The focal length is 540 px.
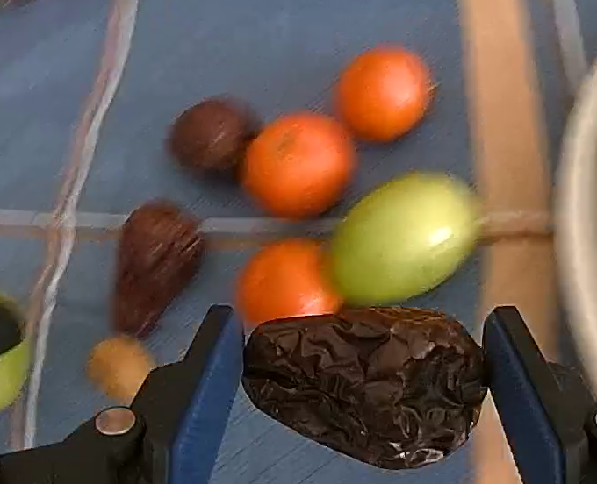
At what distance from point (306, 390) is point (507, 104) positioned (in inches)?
5.65

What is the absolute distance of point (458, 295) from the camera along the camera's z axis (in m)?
0.178

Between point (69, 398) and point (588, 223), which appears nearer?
point (588, 223)

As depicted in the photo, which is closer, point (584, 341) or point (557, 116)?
point (584, 341)

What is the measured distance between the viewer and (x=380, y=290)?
6.46 inches

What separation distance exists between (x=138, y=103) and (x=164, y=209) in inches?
3.40

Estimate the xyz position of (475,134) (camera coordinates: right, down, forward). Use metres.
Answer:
(0.067, -0.041, 0.195)

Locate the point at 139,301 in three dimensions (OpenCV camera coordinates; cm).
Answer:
(-6.1, 2.3, 19.9)

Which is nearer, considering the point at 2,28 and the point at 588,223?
the point at 588,223

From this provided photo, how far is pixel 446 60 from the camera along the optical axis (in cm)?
20.8

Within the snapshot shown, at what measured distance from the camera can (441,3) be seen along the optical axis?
0.217m

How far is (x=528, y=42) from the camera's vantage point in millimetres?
197

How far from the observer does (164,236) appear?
19.5 centimetres

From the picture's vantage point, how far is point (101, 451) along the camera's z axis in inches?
2.86

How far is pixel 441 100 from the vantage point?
0.669ft

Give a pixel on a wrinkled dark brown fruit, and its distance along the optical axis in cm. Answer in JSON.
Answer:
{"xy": [365, 383], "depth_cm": 10.1}

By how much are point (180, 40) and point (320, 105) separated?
9.6 centimetres

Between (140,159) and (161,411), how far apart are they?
18.1 centimetres
